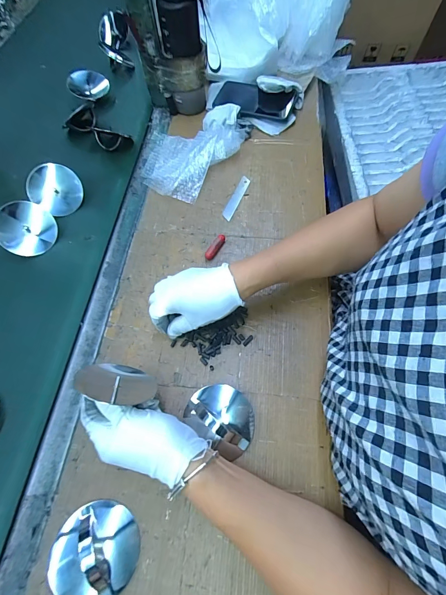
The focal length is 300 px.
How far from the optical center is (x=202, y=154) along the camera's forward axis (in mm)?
529

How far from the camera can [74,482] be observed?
1.103ft

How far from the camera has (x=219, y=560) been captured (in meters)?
0.30

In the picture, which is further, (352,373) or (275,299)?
(275,299)

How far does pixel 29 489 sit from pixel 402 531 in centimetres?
36.8

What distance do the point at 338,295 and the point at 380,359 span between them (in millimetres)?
265

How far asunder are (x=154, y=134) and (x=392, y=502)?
67.6 centimetres

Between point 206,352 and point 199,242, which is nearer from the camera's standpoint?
point 206,352

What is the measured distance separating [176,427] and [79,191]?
1.424 ft

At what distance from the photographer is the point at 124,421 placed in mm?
286

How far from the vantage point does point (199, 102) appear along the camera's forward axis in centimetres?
62.3

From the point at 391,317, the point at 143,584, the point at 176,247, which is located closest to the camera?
the point at 391,317

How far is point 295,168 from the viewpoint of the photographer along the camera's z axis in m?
0.55

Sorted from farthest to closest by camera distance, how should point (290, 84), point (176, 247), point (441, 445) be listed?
1. point (290, 84)
2. point (176, 247)
3. point (441, 445)

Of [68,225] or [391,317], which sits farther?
[68,225]

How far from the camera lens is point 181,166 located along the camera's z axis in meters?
0.54

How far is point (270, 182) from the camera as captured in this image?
0.54m

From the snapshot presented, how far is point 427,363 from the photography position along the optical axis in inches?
6.87

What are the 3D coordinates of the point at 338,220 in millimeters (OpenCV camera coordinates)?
(142, -94, 366)

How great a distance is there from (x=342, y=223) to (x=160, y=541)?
1.329ft

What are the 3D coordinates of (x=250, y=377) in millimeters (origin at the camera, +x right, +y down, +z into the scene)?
(35, 103, 384)

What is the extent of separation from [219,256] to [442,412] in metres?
0.36

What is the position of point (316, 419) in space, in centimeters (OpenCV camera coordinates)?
(11.3, 14.7, 35.8)
